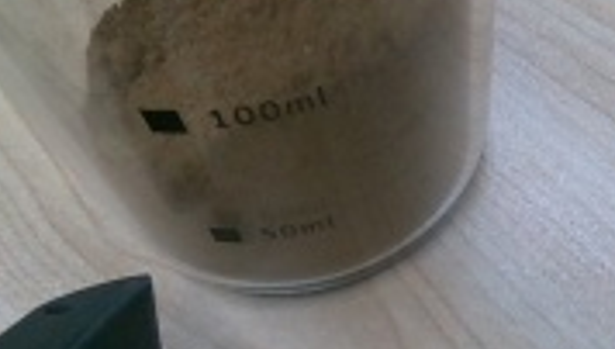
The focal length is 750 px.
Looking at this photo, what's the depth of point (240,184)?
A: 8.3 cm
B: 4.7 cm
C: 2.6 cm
A: 8.3 cm
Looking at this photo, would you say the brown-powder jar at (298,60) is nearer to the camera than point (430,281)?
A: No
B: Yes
B: Yes
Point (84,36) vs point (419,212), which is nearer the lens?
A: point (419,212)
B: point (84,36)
B: point (84,36)
